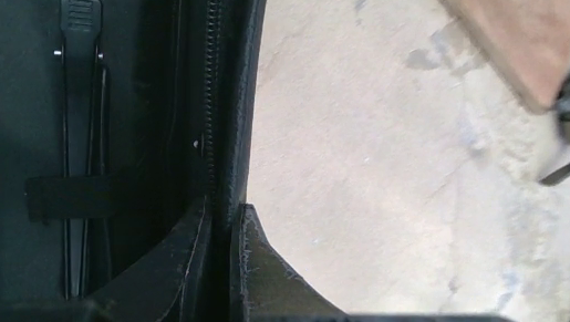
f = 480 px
Question: what is distance of the surface at (505, 304) to the camera
Roughly is fine.
Answer: 430 mm

Question: Let me know whether the surface at (358, 180) is farther from the camera than 200 mm. Write 1 for yes and 0 for no.
Answer: 1

Question: the depth at the surface at (325, 162)? Roughly is fine.
Answer: 270 mm

Question: Looking at this photo, what's the depth of the surface at (89, 103)? Roughly is fine.
Answer: 174 mm

Question: Taking 120 mm as the threshold, is the surface at (294, 92) beyond it from the camera? Write 1 for yes and 0 for no.
Answer: 1

